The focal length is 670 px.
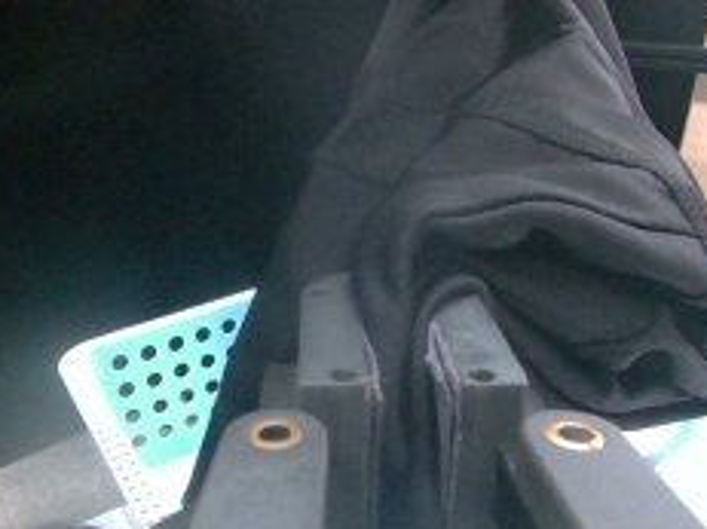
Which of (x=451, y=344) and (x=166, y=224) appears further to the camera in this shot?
(x=166, y=224)

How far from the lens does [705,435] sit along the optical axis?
1.171ft

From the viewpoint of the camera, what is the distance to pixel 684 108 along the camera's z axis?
1162 millimetres

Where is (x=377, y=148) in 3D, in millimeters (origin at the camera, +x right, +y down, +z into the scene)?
(6, -29, 166)

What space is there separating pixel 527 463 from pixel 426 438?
2.3 centimetres

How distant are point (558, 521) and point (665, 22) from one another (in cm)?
123.7

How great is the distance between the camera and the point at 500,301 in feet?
0.419

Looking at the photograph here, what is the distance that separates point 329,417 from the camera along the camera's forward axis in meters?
0.080

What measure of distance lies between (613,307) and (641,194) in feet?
0.077

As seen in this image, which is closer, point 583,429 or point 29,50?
point 583,429

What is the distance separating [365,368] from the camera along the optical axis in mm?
83

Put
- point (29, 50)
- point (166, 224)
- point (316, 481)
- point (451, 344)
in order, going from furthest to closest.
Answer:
point (166, 224), point (29, 50), point (451, 344), point (316, 481)

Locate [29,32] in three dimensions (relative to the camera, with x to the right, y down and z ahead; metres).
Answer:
(-0.426, -0.305, 0.862)

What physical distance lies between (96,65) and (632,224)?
3.010 feet

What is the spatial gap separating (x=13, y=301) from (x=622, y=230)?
1028 millimetres

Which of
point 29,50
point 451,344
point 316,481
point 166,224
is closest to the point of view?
point 316,481

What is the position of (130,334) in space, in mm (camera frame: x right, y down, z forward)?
(-111, 35, 323)

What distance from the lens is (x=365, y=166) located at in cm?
16.4

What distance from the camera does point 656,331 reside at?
0.145 meters

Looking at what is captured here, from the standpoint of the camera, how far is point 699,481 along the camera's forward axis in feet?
1.077

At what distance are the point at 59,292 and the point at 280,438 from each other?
1.038m

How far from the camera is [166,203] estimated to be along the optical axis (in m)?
1.021

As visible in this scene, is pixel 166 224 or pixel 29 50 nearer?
pixel 29 50
